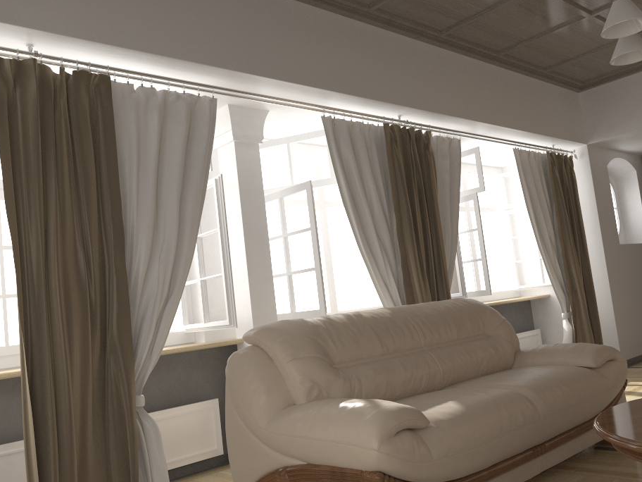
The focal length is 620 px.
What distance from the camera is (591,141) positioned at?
6.43 meters

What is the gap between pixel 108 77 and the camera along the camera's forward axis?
3.11 m

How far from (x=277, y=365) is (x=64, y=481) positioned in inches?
40.0

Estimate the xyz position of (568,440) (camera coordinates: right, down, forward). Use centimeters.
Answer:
(119, 95, 298)

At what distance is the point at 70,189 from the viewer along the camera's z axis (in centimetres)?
291

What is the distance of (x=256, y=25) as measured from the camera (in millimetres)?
3665

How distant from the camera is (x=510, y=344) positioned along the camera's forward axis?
3.67 metres

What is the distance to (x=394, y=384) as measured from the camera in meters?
2.96

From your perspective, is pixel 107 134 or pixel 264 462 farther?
pixel 107 134

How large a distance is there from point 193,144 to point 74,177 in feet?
2.49

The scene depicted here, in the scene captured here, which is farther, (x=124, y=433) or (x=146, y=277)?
(x=146, y=277)

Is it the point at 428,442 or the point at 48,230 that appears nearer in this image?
the point at 428,442

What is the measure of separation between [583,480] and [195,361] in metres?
2.37

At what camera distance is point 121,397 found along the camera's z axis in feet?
9.58

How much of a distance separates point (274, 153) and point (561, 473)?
3.11m

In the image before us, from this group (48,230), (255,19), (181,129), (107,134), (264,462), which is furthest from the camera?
(255,19)

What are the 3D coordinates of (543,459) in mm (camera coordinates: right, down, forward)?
(1022, 999, 2845)

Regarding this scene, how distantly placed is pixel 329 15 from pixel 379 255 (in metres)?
1.63

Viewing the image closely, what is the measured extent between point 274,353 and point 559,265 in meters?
4.26

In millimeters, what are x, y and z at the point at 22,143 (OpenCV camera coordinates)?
(-1319, -431, 2780)

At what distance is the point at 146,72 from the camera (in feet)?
11.1

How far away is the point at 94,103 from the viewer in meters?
3.05

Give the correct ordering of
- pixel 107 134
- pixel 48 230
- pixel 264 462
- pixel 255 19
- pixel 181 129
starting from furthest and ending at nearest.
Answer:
pixel 255 19, pixel 181 129, pixel 107 134, pixel 48 230, pixel 264 462
